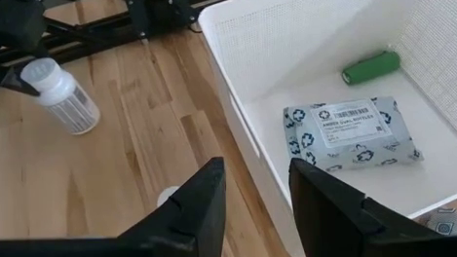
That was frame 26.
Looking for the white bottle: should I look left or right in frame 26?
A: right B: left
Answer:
B
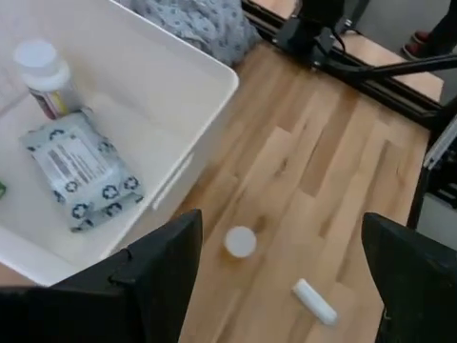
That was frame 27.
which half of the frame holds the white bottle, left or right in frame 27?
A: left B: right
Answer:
A
